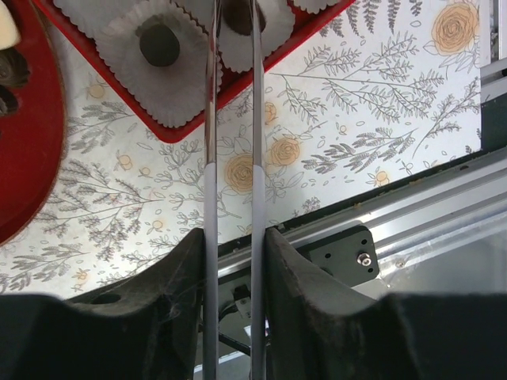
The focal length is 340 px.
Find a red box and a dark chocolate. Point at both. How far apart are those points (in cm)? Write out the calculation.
Red box: pixel (310, 23), depth ≈ 25.2 cm
Dark chocolate: pixel (7, 71), depth ≈ 24.0 cm
Gap across the image ≈ 22.1 cm
Depth gap = 25.2 - 24.0 = 1.2 cm
Straight-line distance = √(gap across the image² + depth gap²) = √(22.1² + 1.2²) = 22.1 cm
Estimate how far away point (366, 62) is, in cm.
29.0
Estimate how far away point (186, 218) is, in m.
0.33
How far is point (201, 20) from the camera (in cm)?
23.7
